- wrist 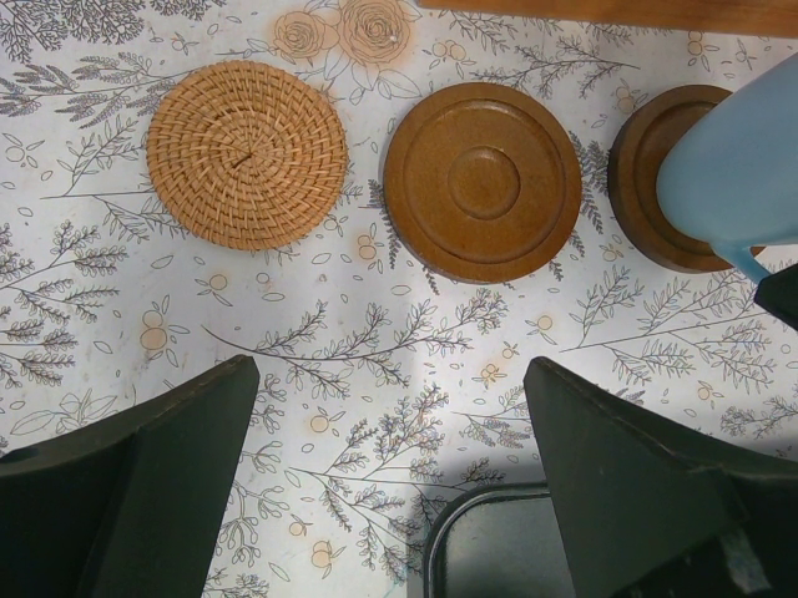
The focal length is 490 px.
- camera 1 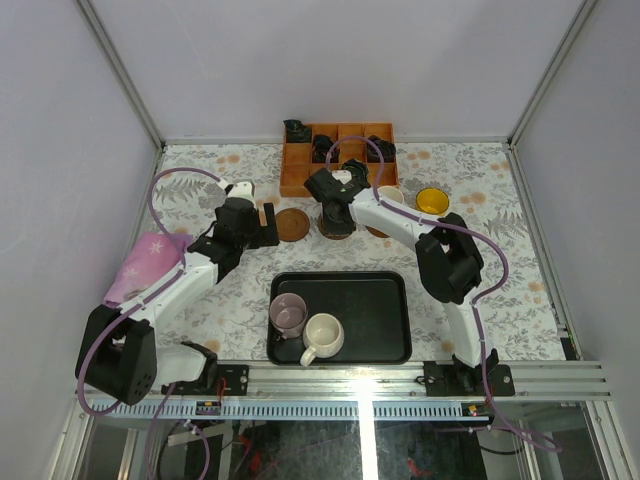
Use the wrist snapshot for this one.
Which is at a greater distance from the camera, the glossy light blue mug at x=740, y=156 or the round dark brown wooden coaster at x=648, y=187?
The round dark brown wooden coaster
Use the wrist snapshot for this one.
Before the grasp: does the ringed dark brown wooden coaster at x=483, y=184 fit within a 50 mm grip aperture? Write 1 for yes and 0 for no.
0
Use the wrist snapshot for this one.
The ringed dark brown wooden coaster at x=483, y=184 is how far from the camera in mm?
263 mm
